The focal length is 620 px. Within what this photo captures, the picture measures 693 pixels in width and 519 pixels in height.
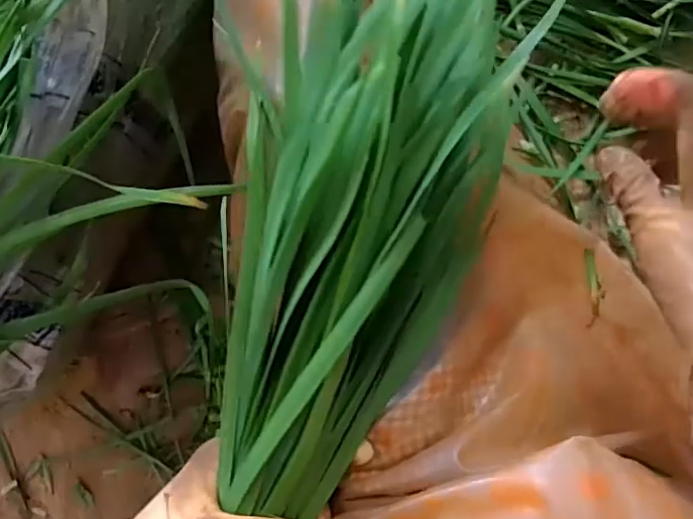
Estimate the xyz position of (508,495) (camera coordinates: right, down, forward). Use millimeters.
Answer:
(72, 101, 250)

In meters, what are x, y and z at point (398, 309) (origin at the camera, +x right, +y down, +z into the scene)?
(0.023, 0.022, 0.278)

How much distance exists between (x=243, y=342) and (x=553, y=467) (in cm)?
14.5

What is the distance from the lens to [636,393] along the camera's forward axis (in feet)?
1.14

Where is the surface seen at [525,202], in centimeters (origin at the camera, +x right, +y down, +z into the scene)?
(10.0, -3.5, 34.1)

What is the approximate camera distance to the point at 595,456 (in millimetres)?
240

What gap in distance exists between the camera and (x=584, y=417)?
0.33 m

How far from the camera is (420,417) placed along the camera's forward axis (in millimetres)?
304

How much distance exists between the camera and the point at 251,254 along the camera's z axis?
252 millimetres

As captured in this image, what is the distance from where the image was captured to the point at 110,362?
64.5cm

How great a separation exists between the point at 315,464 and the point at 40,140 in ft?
0.72

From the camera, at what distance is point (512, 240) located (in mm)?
338

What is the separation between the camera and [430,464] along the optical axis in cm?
28.8

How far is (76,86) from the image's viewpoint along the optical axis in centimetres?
29.2
